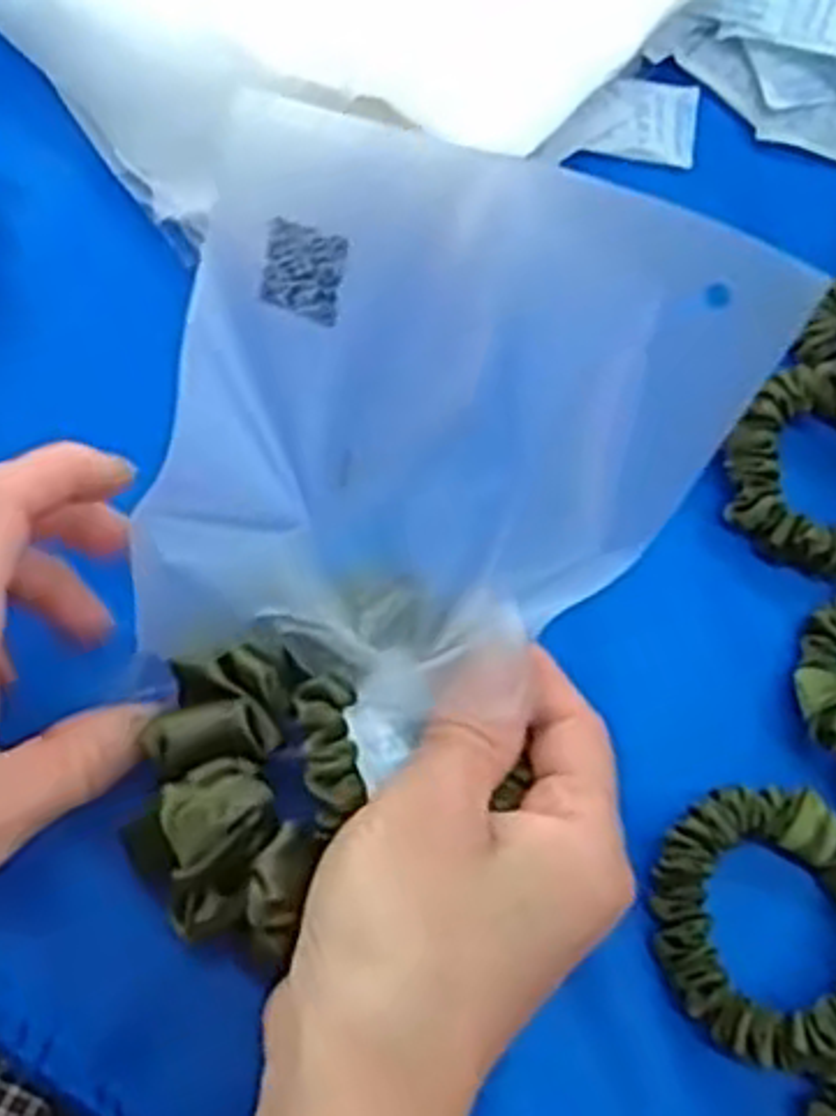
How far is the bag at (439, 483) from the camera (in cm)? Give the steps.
Edges: (535, 162), (377, 786)
True size ≈ 14.7 cm
Size in pixels = √((535 - 377)² + (786 - 162)²) = 644 px
Focal length ≈ 1310 px
Distance = focal length × true size / size in pixels = 1310 × 14.7 / 644 = 29.9 cm
